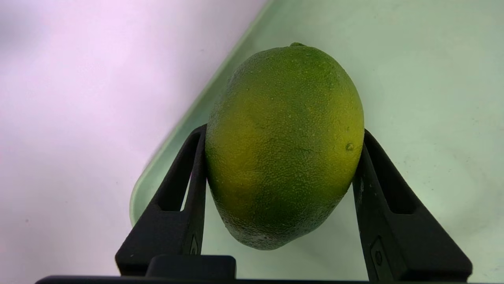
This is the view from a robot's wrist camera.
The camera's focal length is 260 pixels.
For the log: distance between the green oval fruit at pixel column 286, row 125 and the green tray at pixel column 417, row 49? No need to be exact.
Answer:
11 centimeters
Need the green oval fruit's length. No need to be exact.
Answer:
9 centimeters
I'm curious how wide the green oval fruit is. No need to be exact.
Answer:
6 centimeters
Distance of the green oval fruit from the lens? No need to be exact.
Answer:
9 centimeters
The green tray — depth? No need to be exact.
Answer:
14 centimeters
